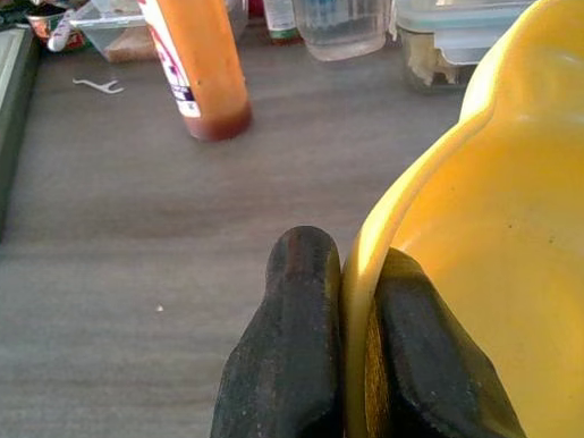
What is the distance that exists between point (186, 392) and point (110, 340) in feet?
0.173

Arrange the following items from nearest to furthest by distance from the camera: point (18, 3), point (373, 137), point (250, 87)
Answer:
1. point (373, 137)
2. point (250, 87)
3. point (18, 3)

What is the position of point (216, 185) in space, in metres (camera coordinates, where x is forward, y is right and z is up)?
(0.302, -0.050, 0.021)

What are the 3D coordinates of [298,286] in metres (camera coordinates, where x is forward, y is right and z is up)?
(0.072, 0.001, -0.011)

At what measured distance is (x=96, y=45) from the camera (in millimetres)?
456

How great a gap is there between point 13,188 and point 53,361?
0.168 metres

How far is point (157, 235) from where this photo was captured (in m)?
0.277

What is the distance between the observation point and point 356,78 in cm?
36.8

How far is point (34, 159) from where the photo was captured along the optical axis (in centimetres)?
36.2

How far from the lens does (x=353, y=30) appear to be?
390mm

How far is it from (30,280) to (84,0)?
336mm

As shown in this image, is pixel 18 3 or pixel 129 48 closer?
pixel 129 48

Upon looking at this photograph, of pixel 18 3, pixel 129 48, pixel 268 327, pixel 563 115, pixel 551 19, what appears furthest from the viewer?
pixel 18 3

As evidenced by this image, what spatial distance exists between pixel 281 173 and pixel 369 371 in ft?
0.773

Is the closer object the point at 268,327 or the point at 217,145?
the point at 268,327

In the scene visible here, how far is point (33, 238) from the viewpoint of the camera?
294mm

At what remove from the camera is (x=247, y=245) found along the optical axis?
25.7cm

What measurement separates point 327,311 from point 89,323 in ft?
0.675

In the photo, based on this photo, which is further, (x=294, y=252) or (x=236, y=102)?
(x=236, y=102)

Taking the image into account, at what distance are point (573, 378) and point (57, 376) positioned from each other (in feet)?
0.702

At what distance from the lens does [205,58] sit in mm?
295

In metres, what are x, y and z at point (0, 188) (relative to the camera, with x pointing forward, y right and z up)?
(0.321, -0.198, 0.020)

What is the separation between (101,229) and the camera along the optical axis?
289 mm
